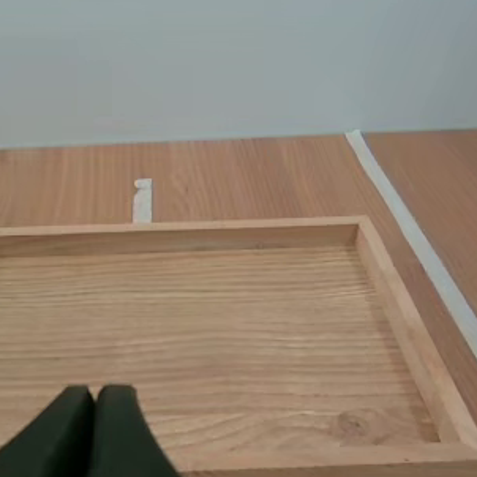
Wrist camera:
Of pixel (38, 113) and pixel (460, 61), pixel (38, 113) is lower.
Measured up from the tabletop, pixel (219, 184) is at 0cm.
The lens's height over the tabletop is 22cm.
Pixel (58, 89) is 5cm above the tabletop.
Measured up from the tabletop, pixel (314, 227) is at 2cm.
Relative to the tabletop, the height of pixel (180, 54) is 7cm.
